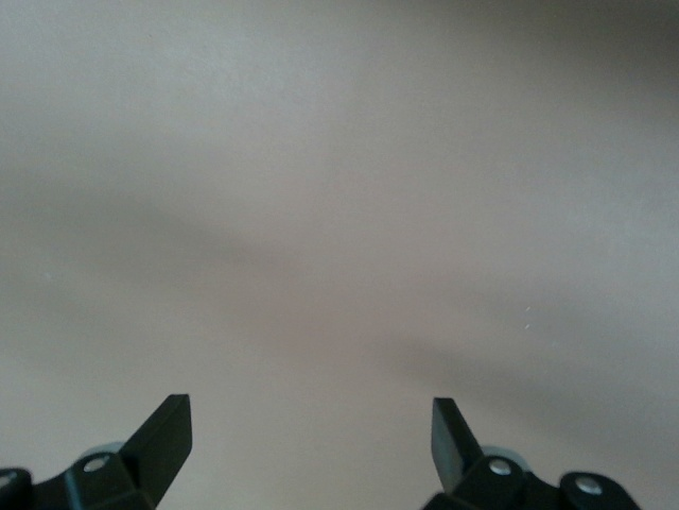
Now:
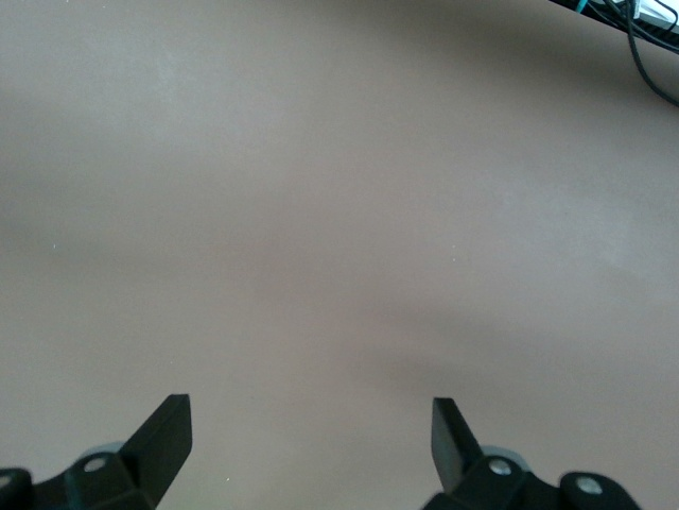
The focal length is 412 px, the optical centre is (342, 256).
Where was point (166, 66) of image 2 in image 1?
[161, 64]
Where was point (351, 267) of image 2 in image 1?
[383, 326]
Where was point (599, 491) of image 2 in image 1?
on the gripper
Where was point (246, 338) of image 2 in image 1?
[250, 399]
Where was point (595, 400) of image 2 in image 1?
out of view
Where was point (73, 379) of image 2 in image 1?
[64, 421]
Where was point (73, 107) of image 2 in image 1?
[60, 115]
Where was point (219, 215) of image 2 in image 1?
[221, 250]
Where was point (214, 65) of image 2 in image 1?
[218, 61]
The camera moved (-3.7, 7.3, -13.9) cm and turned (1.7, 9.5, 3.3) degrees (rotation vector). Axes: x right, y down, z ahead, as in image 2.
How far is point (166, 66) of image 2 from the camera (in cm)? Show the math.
Match in image 1: (161, 64)
Lens distortion: small
Without the rotation = (161, 64) rotated by (-1.7, -9.5, -3.3) degrees = (64, 75)
Parallax in x = 64 − 166 = -102 px
Pixels from centre = 64 − 342 = -278 px
Depth = (focal length × move right − pixels from centre × move ahead) ÷ parallax = (412 × (-3.7) − (-278) × (-13.9)) ÷ (-102) = (-1524.4 − 3864.2) ÷ (-102) = -5388.6 ÷ (-102) = 52.8 cm
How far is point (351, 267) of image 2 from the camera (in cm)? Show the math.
Match in image 1: (383, 326)
Lens distortion: small
Without the rotation = (383, 326) rotated by (-1.7, -9.5, -3.3) degrees = (319, 338)
Parallax in y = 338 − 267 = 71 px
Pixels from centre = 338 − 256 = 82 px
Depth = (focal length × move down − pixels from centre × move ahead) ÷ parallax = (412 × 7.3 − 82 × (-13.9)) ÷ 71 = (3007.6 − (-1139.8)) ÷ 71 = 4147.4 ÷ 71 = 58.4 cm
